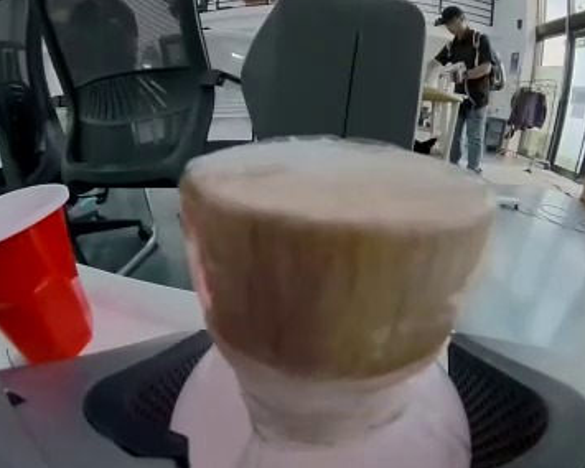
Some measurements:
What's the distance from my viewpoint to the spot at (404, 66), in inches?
16.1 in
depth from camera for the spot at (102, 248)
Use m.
1.070 m
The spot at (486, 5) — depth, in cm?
279.7 cm
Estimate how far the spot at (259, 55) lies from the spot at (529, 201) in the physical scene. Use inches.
91.7 in
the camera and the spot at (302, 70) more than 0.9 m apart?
no
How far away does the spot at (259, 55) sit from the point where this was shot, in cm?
43.2 cm
